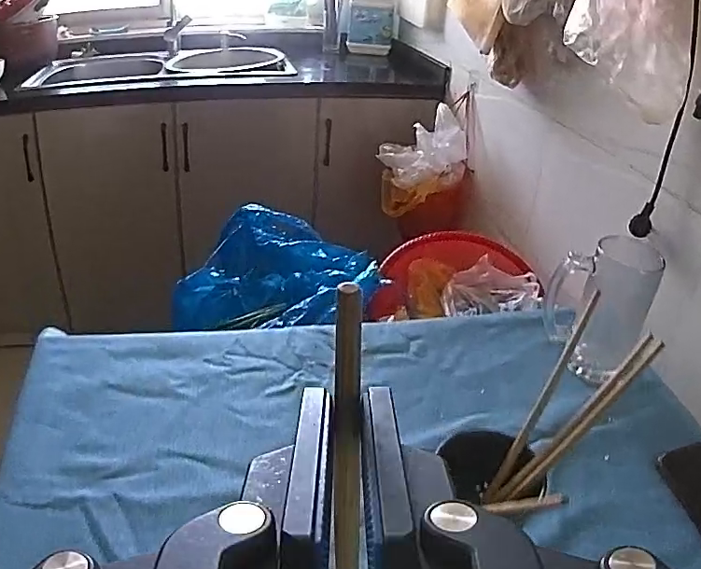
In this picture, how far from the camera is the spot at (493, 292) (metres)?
1.027 metres
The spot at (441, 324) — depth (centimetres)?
68.1 centimetres
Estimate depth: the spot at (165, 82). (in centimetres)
130.5 centimetres
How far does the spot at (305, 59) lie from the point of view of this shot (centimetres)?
160.8 centimetres
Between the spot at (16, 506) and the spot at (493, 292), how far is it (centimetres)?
84.8 centimetres
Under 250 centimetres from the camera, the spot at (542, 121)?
yep
